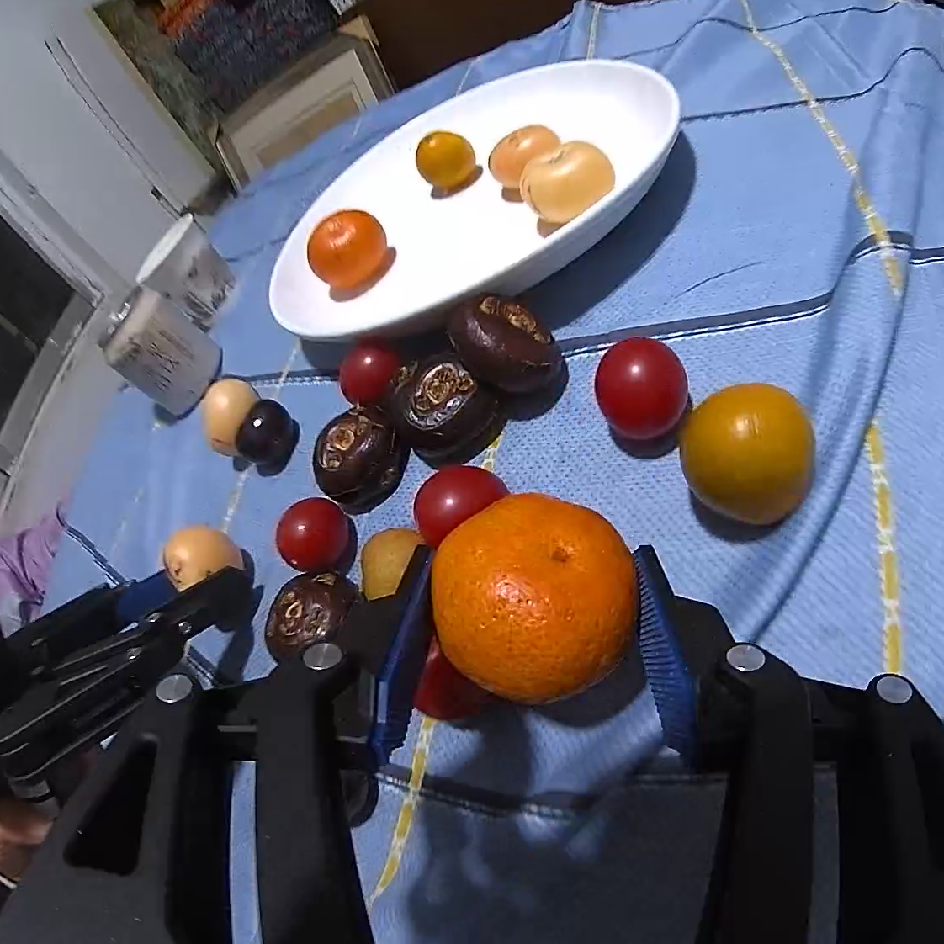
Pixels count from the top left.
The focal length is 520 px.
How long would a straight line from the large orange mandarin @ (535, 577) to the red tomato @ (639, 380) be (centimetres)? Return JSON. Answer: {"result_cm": 7.6}
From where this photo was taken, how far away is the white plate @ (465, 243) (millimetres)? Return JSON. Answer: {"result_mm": 259}
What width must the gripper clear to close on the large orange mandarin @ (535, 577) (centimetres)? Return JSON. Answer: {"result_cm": 4.2}
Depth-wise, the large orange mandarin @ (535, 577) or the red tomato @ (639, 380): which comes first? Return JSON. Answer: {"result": "large orange mandarin"}
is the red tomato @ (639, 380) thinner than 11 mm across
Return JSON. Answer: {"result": false}
